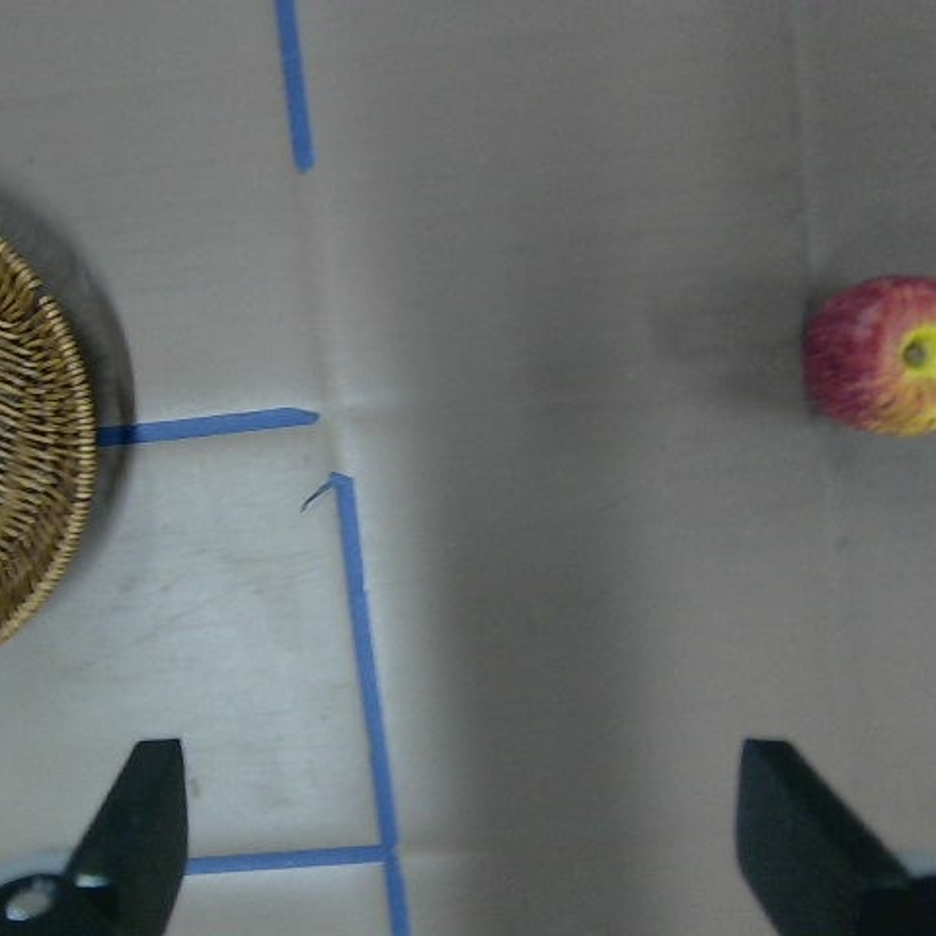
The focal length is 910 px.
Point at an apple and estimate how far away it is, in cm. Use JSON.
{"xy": [894, 342], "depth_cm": 37.6}
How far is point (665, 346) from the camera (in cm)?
44.0
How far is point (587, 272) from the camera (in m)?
0.437
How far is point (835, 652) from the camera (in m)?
0.457
